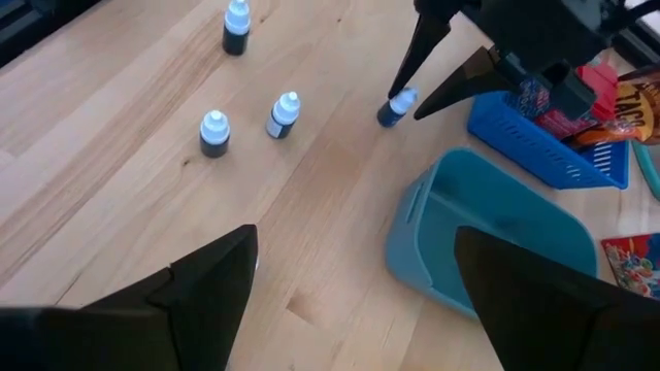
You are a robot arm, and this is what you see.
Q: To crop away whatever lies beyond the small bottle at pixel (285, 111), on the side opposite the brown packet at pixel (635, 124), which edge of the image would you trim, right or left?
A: left
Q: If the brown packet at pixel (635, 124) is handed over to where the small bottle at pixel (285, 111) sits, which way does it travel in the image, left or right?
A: left
